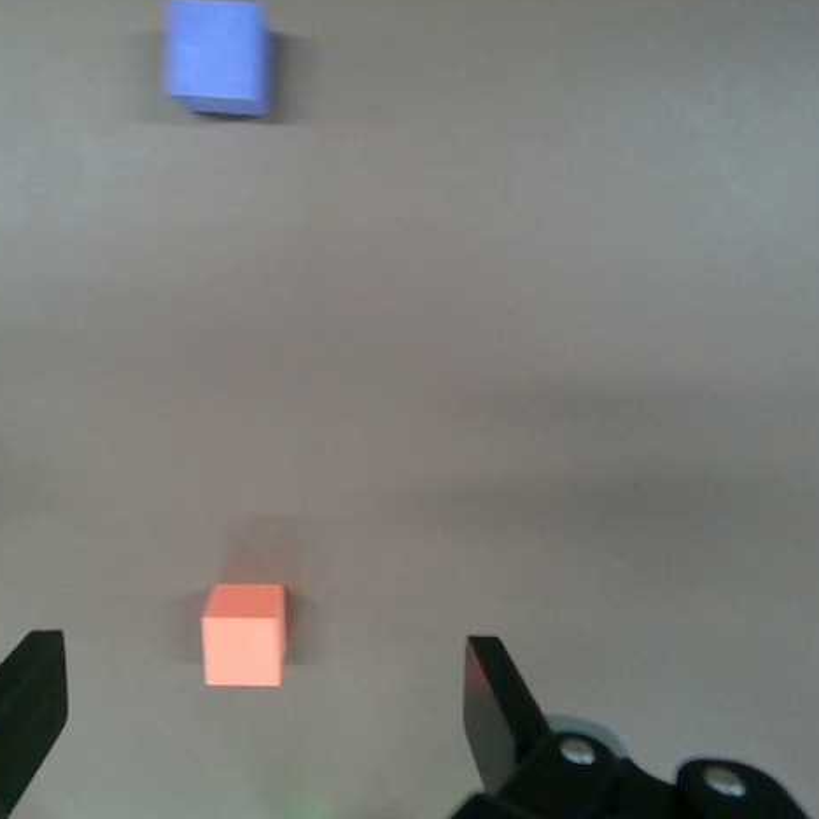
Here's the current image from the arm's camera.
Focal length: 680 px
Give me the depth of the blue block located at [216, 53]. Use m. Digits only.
0.451

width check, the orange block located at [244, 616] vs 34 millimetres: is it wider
Yes.

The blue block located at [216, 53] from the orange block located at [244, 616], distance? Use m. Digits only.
0.420

